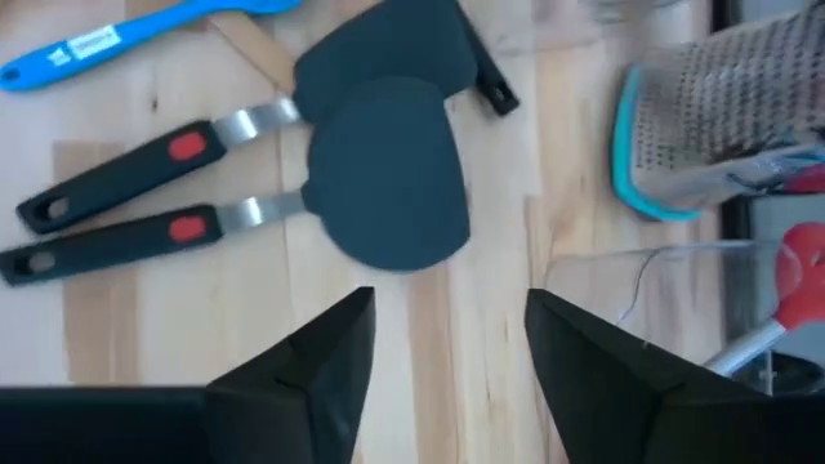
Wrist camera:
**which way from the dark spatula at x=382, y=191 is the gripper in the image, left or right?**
right

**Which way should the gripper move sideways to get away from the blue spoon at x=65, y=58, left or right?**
right

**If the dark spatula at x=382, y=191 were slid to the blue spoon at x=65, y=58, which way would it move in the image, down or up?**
up

